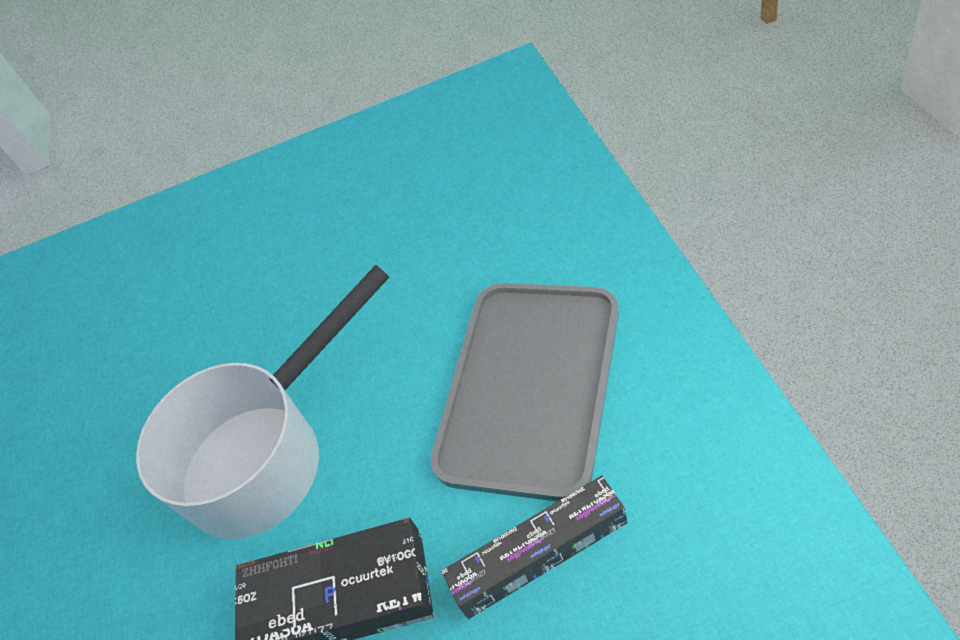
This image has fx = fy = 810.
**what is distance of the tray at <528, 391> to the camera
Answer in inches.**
35.9 inches

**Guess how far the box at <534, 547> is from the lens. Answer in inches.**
30.1 inches

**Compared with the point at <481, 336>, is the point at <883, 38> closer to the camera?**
Nope

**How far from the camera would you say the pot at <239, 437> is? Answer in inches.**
37.7 inches

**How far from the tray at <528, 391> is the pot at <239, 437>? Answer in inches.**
13.7 inches

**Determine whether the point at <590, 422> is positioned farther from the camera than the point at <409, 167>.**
Nope

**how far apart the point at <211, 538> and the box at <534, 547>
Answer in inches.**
14.5 inches

